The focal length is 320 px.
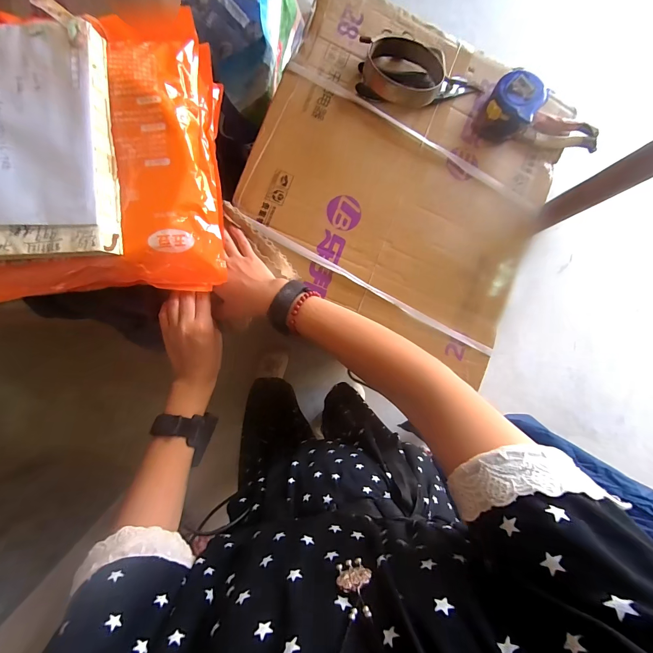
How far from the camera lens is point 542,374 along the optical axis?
1500 mm

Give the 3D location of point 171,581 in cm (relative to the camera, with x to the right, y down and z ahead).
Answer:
(-13.2, 21.8, 27.6)

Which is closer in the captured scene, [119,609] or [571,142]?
[119,609]

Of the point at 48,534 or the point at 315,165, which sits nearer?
the point at 315,165

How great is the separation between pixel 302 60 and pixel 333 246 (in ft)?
0.879

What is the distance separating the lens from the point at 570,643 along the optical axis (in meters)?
0.139

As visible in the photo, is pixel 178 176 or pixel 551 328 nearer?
pixel 178 176

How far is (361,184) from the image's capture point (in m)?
0.477

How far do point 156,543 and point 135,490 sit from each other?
0.066 metres

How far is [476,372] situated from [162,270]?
45.8 centimetres

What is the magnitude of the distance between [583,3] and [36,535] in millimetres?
2229

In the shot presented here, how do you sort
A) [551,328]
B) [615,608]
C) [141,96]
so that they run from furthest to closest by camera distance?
[551,328] → [141,96] → [615,608]

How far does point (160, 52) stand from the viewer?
32.5cm

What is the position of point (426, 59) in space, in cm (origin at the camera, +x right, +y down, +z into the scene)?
(14.3, -38.1, 46.2)

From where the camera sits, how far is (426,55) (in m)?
0.460

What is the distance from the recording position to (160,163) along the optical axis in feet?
1.042

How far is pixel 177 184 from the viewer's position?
320 mm

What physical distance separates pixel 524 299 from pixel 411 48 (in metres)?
1.307

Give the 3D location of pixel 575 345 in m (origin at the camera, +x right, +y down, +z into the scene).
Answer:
(1.152, 0.088, 1.495)

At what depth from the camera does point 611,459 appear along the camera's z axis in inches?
61.80

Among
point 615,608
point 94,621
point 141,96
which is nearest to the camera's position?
point 615,608

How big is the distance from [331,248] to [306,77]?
248 mm

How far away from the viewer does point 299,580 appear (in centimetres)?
21.7
